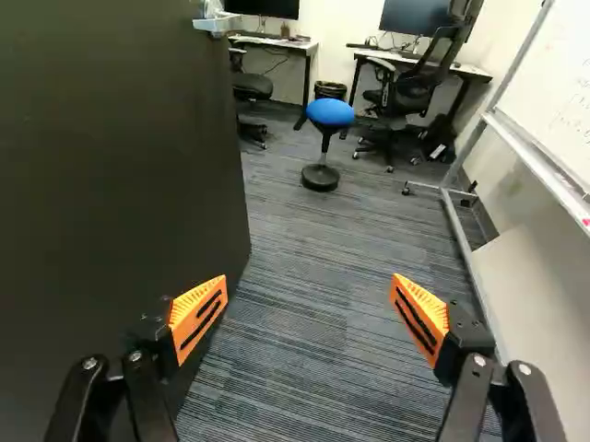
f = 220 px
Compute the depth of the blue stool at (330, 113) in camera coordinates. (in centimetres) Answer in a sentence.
The blue stool at (330, 113) has a depth from the camera of 134.8 centimetres.
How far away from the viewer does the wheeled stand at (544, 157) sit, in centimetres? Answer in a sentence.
The distance between the lens and the wheeled stand at (544, 157) is 87.0 centimetres.
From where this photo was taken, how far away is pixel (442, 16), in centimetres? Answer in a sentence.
From where the picture was taken, pixel (442, 16) is about 181.5 centimetres away.
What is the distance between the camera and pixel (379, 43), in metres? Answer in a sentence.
The distance from the camera to pixel (379, 43) is 2.189 metres.
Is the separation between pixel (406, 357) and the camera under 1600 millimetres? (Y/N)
Y
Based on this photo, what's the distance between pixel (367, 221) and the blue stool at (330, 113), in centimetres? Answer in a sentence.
Pixel (367, 221) and the blue stool at (330, 113) are 74.3 centimetres apart.
